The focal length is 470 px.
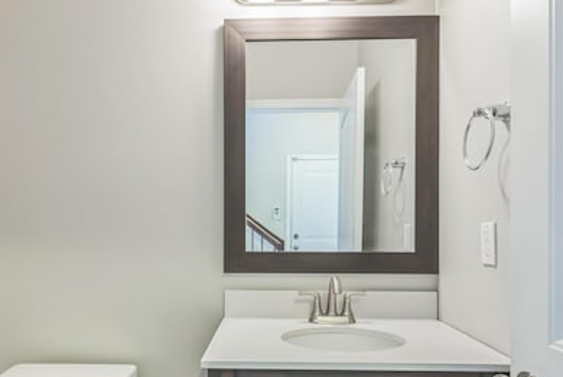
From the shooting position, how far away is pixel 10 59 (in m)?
1.76

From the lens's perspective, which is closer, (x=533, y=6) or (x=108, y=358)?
(x=533, y=6)

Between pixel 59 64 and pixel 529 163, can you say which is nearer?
pixel 529 163

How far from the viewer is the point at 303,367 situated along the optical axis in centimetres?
115

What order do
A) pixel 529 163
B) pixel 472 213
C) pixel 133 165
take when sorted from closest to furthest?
pixel 529 163 → pixel 472 213 → pixel 133 165

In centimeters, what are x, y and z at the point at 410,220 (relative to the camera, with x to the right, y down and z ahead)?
(46, 12, 173)

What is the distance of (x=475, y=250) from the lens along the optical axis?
1429 mm

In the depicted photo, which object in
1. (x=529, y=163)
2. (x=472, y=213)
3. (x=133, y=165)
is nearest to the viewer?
(x=529, y=163)

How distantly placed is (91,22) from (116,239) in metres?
0.80

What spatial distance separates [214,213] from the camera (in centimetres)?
173

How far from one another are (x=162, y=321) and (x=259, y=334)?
0.45 metres

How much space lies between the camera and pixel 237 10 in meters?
1.79

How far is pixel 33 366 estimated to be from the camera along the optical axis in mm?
1590

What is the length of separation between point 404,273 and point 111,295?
1.08 meters

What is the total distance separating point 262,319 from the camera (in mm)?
1651

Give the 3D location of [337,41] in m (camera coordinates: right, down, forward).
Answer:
(0.20, -0.53, 1.79)

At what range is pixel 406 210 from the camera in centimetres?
173

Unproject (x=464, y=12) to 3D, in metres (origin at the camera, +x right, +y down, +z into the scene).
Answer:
(0.56, -0.54, 1.56)

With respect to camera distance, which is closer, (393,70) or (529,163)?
(529,163)

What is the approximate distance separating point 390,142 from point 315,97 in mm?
316

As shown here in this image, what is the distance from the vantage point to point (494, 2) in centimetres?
136

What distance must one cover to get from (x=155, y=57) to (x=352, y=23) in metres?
0.73

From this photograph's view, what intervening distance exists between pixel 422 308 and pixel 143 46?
4.56 feet
